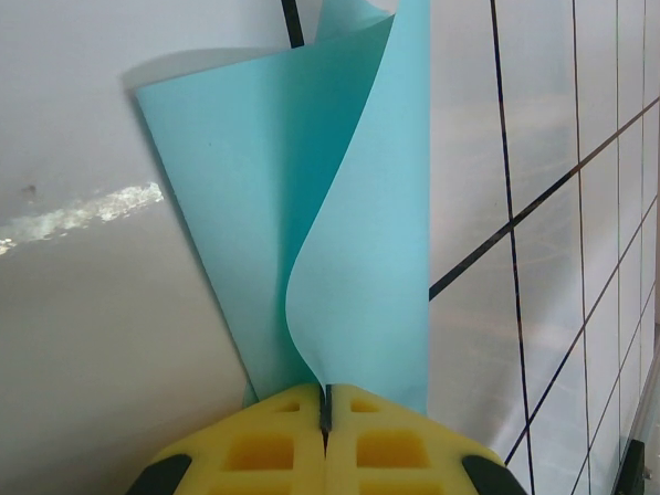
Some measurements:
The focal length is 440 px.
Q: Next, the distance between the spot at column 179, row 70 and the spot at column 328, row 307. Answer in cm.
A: ~5.4 centimetres
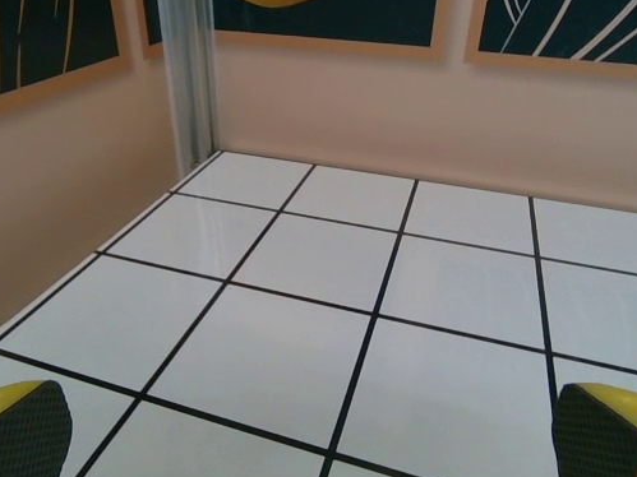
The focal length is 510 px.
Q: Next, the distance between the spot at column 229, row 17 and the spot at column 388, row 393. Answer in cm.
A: ~39.1 centimetres
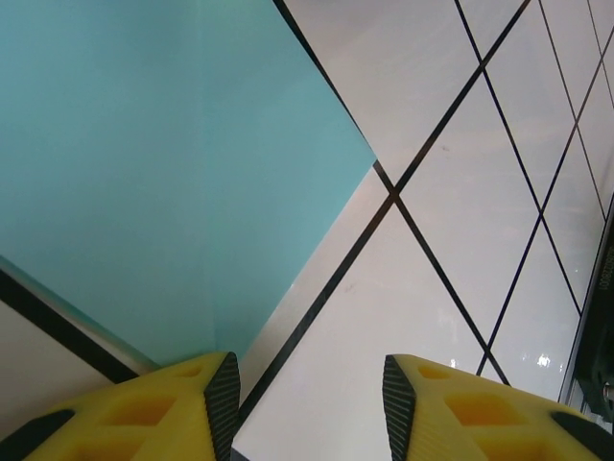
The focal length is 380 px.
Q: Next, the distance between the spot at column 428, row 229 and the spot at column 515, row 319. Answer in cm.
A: ~9.5 centimetres
